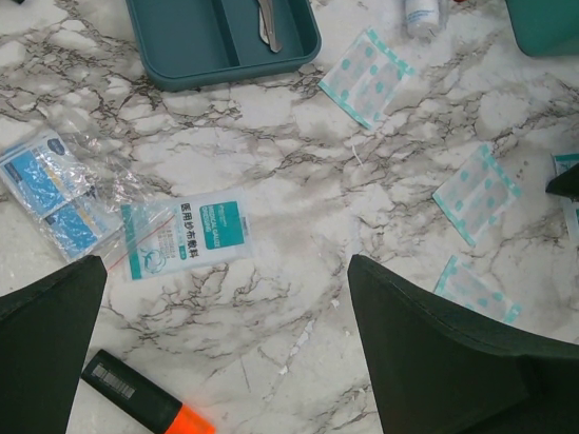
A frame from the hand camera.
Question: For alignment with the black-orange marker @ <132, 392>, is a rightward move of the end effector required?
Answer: No

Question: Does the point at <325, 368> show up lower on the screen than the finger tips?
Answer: Yes

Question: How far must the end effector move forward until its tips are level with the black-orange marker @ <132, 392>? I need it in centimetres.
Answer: 0.9 cm

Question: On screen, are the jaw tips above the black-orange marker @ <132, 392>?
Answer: Yes

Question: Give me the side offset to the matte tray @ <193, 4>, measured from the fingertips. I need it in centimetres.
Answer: 3.9 cm to the left

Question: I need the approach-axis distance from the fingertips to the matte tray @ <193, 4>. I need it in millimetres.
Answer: 295 mm

